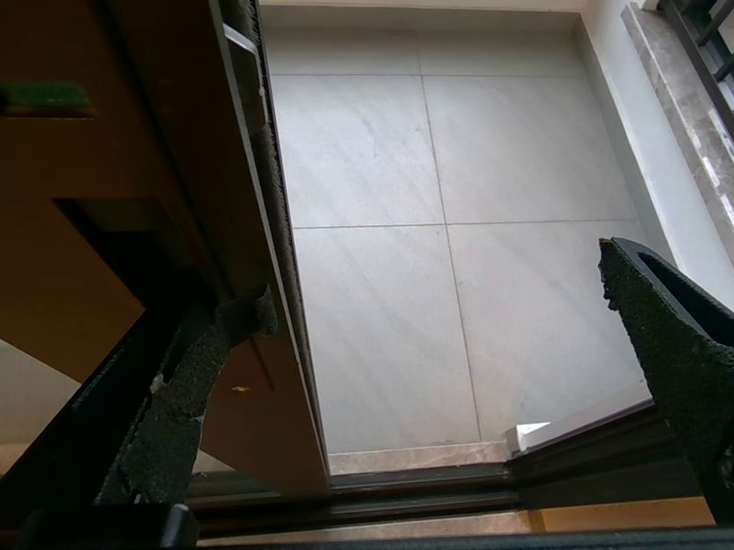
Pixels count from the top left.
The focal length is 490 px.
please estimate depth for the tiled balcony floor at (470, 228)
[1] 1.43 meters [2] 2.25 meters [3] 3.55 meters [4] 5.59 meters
1
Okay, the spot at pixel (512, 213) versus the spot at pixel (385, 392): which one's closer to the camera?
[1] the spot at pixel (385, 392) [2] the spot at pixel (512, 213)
1
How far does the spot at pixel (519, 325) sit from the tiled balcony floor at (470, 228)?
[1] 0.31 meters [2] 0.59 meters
1
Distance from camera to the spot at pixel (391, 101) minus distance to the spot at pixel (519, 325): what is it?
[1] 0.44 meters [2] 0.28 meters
2
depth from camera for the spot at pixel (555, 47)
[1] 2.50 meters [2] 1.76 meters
2
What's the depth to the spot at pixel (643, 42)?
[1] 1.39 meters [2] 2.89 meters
1
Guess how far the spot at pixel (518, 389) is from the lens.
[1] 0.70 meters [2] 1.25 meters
2
